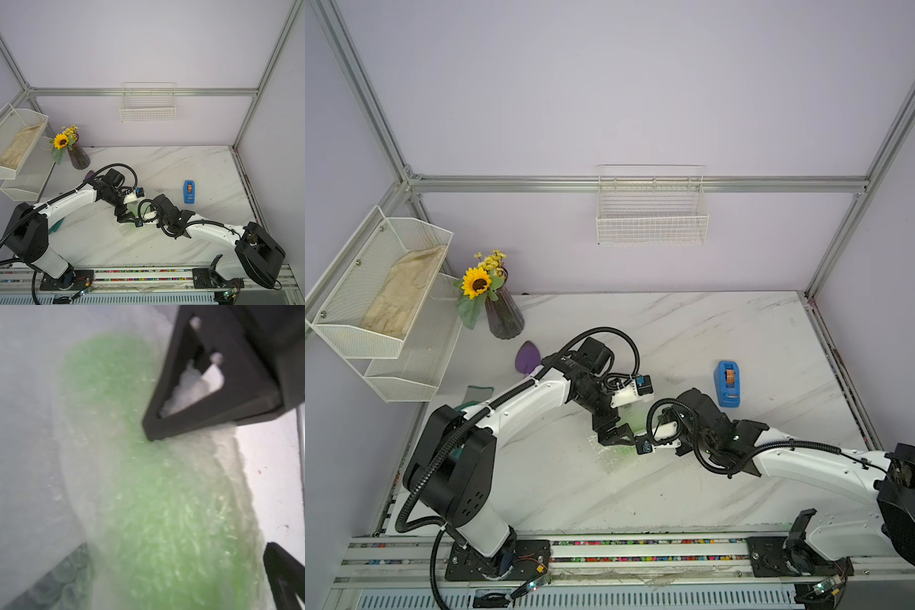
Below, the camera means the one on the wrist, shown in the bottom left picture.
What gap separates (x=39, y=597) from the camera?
0.069m

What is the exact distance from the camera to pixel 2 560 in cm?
18.5

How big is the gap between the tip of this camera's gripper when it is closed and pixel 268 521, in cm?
16.4

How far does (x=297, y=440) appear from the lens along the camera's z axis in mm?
214

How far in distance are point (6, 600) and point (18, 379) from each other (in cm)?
20.4

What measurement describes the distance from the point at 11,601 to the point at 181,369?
0.234 m

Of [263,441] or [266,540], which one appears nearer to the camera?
[266,540]

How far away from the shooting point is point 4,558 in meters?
0.185

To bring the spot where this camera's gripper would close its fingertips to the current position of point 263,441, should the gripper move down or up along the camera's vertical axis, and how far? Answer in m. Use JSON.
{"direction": "up", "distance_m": 0.069}

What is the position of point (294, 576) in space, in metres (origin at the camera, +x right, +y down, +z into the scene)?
(0.059, 0.047, 0.062)

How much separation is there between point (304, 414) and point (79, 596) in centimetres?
32.0

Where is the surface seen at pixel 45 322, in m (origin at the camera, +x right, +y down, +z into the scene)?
(-0.125, -0.152, 0.230)

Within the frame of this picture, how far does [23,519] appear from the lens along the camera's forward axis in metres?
0.191

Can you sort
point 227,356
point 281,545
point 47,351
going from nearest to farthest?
point 227,356, point 281,545, point 47,351

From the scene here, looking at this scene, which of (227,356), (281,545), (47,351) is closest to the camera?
(227,356)

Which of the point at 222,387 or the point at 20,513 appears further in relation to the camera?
the point at 20,513

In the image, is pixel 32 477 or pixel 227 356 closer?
pixel 227 356

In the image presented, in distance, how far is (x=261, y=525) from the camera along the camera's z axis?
0.631 feet

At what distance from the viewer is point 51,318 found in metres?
0.231

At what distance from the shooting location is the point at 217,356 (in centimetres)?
7.1

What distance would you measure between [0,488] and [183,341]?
0.698ft

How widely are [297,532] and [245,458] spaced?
0.362 feet

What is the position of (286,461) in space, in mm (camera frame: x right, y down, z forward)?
(185, 5, 208)

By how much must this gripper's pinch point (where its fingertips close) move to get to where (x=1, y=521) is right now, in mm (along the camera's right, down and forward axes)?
(-157, 7, 97)

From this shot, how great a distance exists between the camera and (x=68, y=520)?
0.191 meters

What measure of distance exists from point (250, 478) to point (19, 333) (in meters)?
0.320

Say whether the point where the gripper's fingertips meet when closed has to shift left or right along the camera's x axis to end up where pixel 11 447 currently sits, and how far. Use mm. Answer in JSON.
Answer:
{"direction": "left", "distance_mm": 159}
